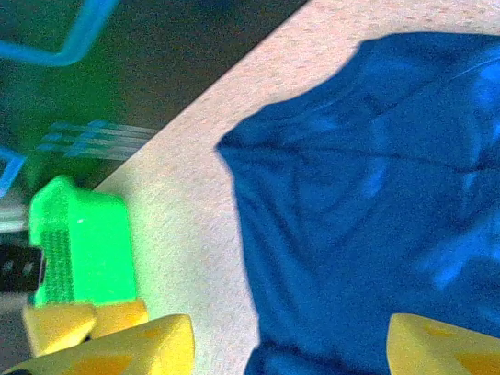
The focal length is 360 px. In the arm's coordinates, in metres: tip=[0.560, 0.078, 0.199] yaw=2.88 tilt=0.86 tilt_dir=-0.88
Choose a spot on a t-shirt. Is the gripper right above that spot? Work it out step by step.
T-shirt: pixel (385, 231)
Where the gripper would land: (482, 251)
Error right in the image ≈ -0.070 m
Error up in the image ≈ 0.007 m
Image right, in the arm's axes = (cos(yaw), sin(yaw)) = (cos(2.88), sin(2.88)) = (-0.966, 0.259)
Image up, in the arm's axes = (-sin(yaw), cos(yaw)) = (-0.259, -0.966)
Move = error right × image right + error up × image up = -0.070 × (-0.966, 0.259) + 0.007 × (-0.259, -0.966) = (0.066, -0.025) m
New position = tip + move = (0.560, 0.078) + (0.066, -0.025) = (0.626, 0.053) m
Length of the move = √(0.066² + (-0.025)²) = 0.071 m
Lined up (within 0.02 m)? 0.071 ≥ 0.02, so no
